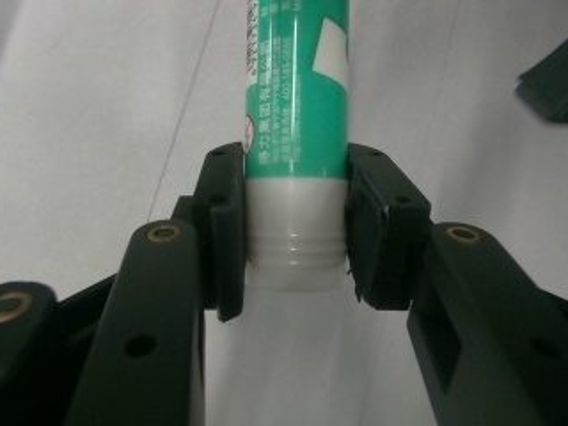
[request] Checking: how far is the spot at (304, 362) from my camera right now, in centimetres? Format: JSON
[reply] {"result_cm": 14}
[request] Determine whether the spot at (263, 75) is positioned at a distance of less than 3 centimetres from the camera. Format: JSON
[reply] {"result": false}
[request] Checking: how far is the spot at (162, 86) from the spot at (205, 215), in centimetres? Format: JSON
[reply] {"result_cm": 9}
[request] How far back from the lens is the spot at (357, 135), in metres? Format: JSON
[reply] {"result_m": 0.15}
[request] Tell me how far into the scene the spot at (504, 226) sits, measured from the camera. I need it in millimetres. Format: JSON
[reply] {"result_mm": 151}
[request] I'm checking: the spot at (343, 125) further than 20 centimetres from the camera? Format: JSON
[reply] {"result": false}
